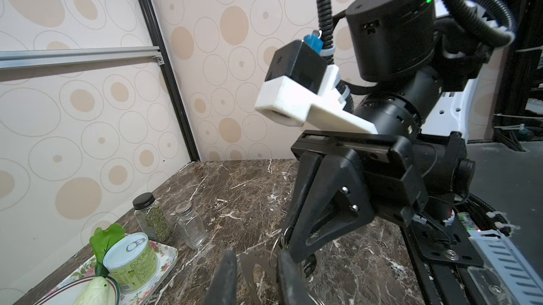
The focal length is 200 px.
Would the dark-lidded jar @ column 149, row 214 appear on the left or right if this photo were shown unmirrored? left
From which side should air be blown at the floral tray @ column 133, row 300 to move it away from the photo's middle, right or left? right
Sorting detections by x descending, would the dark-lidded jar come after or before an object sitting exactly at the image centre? after
